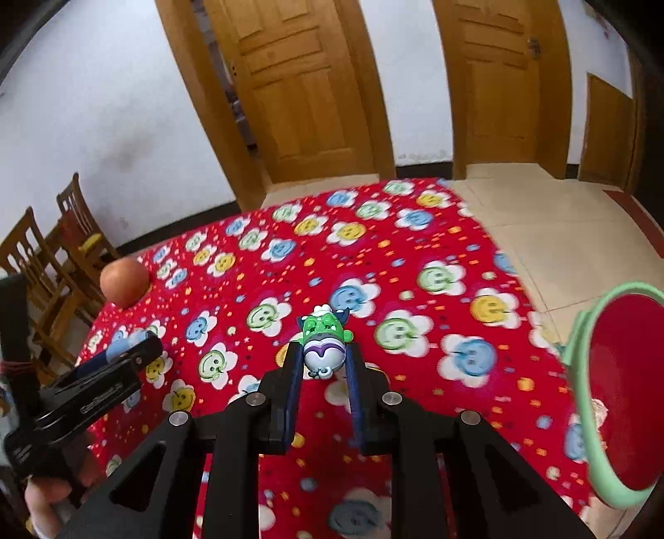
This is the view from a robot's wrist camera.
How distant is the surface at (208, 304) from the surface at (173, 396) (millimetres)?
99
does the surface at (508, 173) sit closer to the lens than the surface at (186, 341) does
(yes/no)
No
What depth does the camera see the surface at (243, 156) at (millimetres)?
1412
